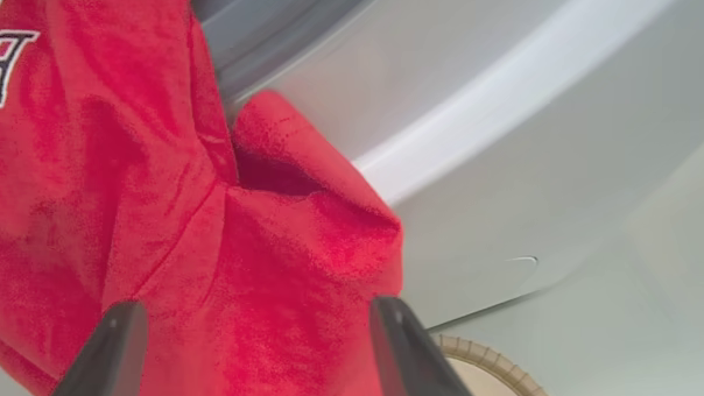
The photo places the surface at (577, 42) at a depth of 7.7 inches.
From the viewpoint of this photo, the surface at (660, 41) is 8.0 inches away.
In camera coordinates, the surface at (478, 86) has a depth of 8.2 inches.
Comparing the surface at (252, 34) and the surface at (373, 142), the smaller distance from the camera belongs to the surface at (252, 34).
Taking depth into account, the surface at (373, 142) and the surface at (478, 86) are 1.6 inches apart.
